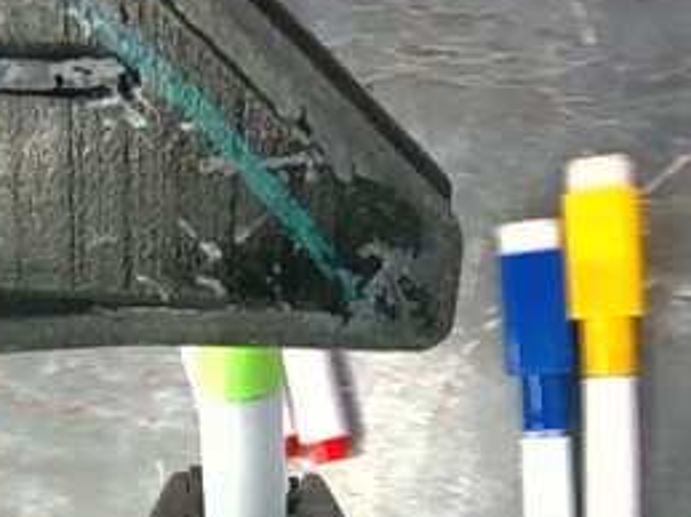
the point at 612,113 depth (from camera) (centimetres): 21.2
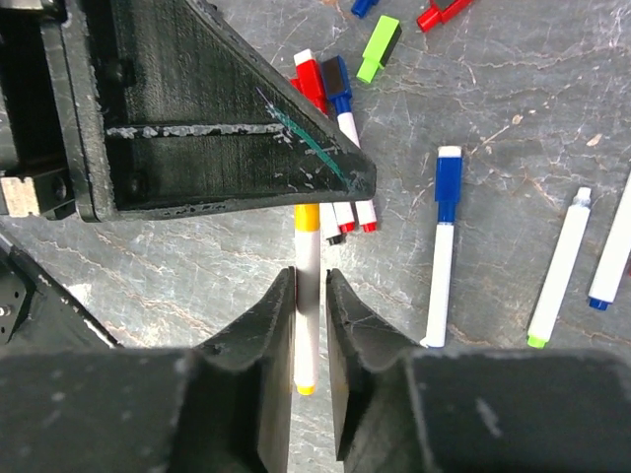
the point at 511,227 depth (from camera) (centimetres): 20.0
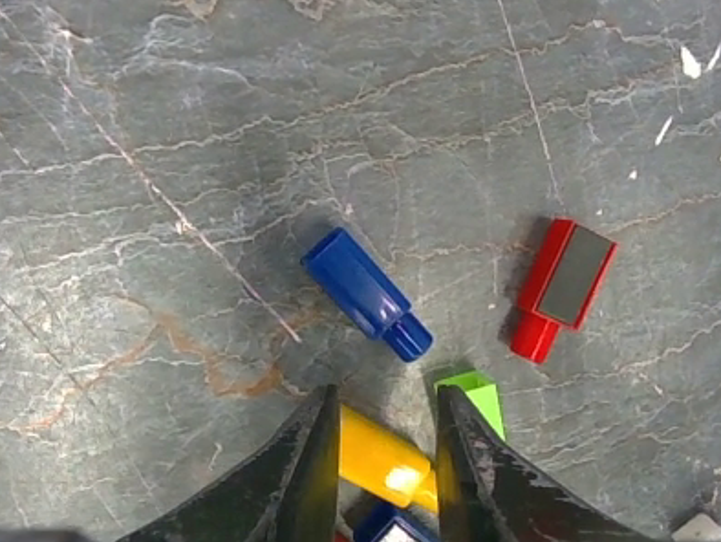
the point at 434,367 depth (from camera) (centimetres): 17.1
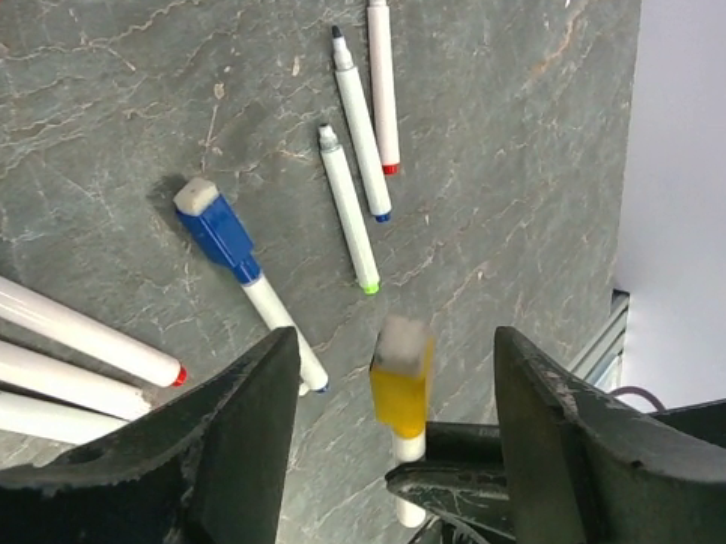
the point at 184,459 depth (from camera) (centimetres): 7.5
